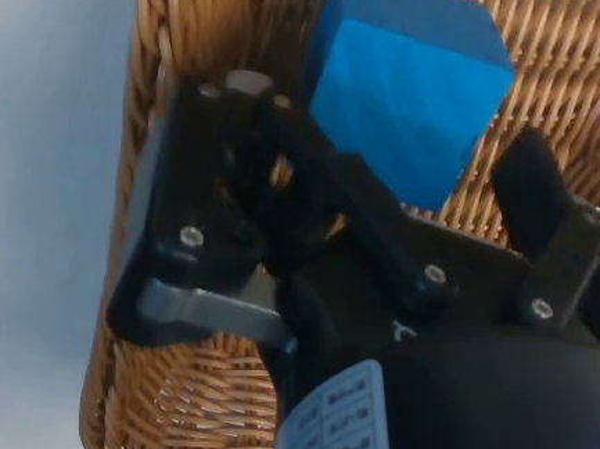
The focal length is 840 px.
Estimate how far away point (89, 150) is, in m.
0.320
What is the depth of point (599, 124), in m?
0.296
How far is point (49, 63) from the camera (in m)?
0.299
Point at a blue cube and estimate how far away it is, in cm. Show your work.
Position in the image: (406, 82)
Endpoints: (305, 57), (491, 119)
Apparent size = √((491 - 305)² + (119 - 57)²) = 196 px
True size ≈ 5.6 cm
Depth = focal length · true size / apparent size = 840 · 5.6 / 196 = 24.0 cm
